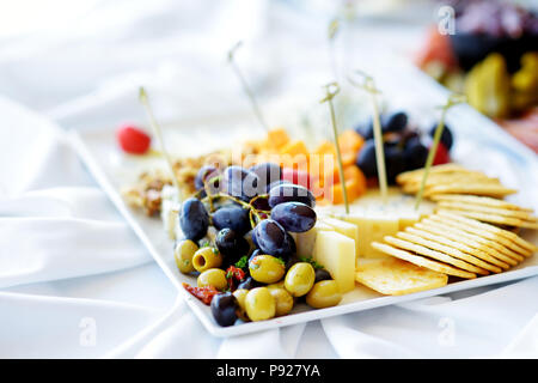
The purple grape at <291, 195> and the cracker at <422, 261> are 7.5 cm apart.
The camera sees the cheese cube at <336, 257> at a depth of 42.9 cm.
Seen from the camera, the spot at pixel <332, 253> lies at a depth of 43.1 cm.
distance from the cheese cube at <336, 257> to the spot at pixel <402, 89> is roughly 32.2 cm
